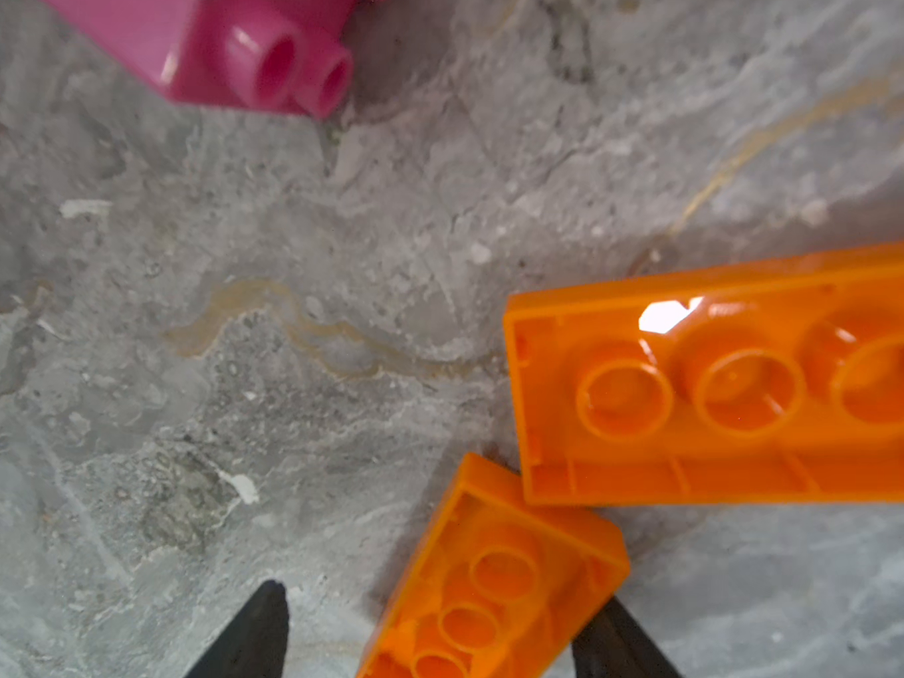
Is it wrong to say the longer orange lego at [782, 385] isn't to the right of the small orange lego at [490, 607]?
Yes.
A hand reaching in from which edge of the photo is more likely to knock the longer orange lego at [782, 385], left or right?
Right.
